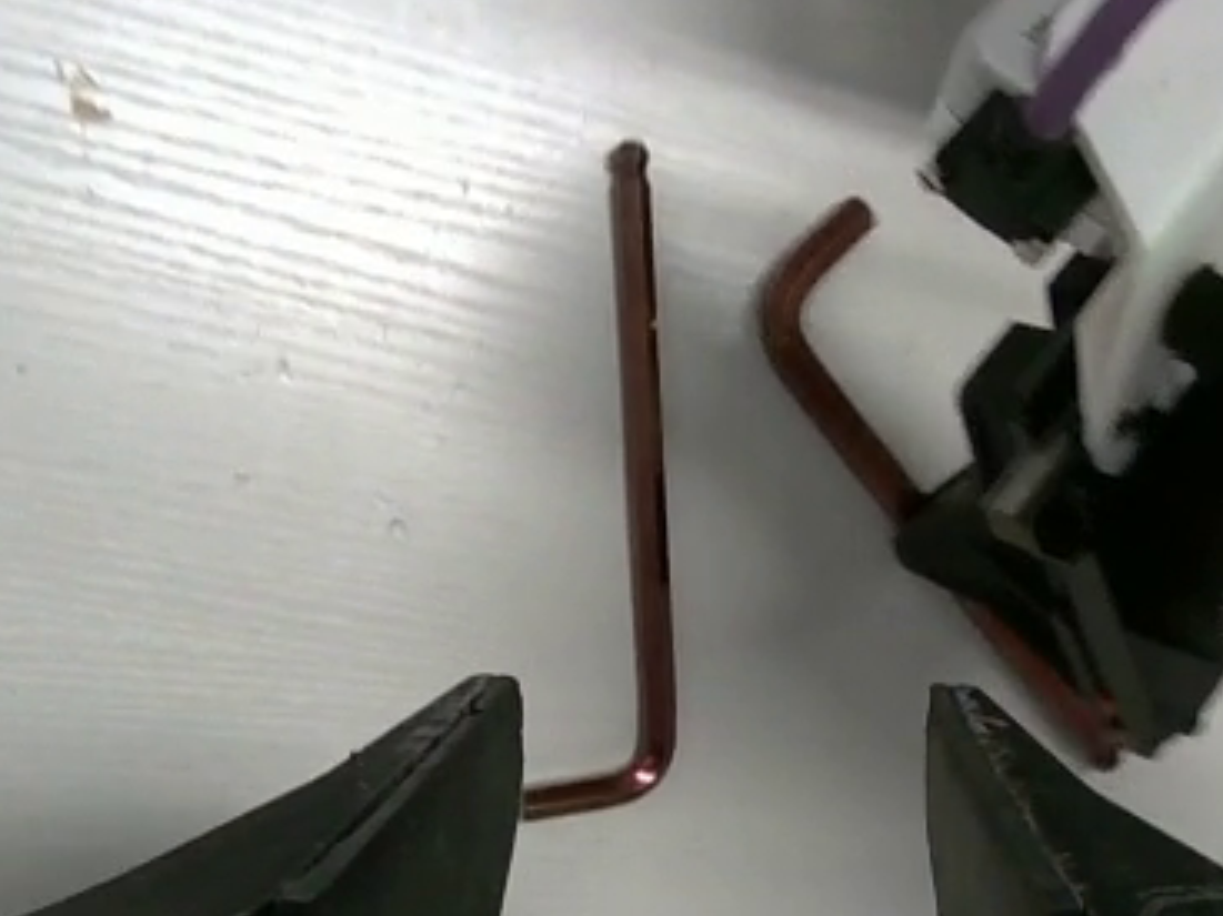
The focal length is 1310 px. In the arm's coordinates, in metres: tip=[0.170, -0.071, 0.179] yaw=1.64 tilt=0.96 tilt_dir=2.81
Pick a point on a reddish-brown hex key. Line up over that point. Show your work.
Reddish-brown hex key: pixel (794, 281)
Where the gripper would land: (392, 616)
Gap right in the picture ≈ 0.098 m
Gap up in the picture ≈ 0.081 m
Picture right, in the arm's axes = (cos(yaw), sin(yaw)) = (cos(1.64), sin(1.64)) = (-0.069, 0.998)
Picture up, in the arm's axes = (-sin(yaw), cos(yaw)) = (-0.998, -0.069)
Move = gap right * picture right + gap up * picture up = 0.098 * (-0.069, 0.998) + 0.081 * (-0.998, -0.069) = (-0.088, 0.092) m
New position = tip + move = (0.170, -0.071) + (-0.088, 0.092) = (0.082, 0.021) m
Length of the move = sqrt((-0.088)^2 + 0.092^2) = 0.127 m
Lined up to begin with (within 0.02 m)? 0.127 >= 0.02, so no
